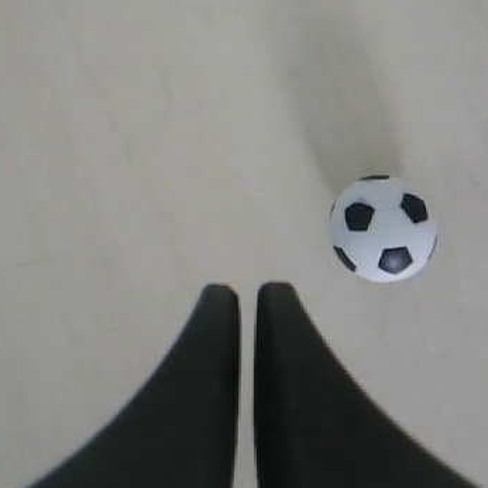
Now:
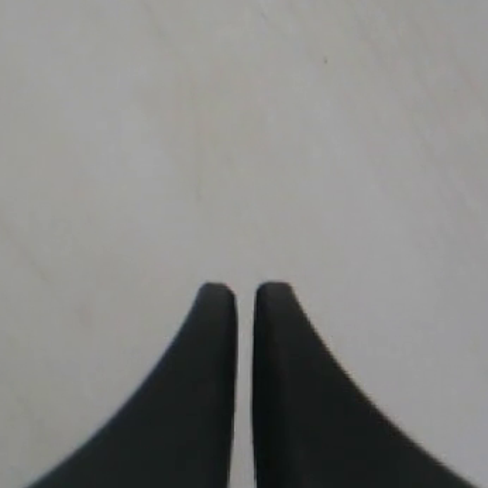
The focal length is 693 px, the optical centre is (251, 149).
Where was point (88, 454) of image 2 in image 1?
on the gripper
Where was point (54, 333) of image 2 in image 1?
hidden
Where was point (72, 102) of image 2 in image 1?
[282, 228]
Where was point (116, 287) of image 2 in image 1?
hidden
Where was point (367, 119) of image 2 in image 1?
out of view
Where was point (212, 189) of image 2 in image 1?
[393, 332]
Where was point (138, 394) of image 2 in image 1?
on the gripper
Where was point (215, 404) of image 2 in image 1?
on the gripper
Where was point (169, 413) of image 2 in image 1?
on the gripper
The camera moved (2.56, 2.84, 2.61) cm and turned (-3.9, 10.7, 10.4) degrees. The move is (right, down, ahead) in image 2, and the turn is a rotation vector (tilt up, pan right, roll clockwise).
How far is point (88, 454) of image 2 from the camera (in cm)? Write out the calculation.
In image 1: it moves with the camera, so can't triangulate
Depth by eye ~ 6.9 cm
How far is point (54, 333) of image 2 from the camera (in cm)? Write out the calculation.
In image 1: hidden, so can't triangulate
Depth by eye ~ 23.4 cm
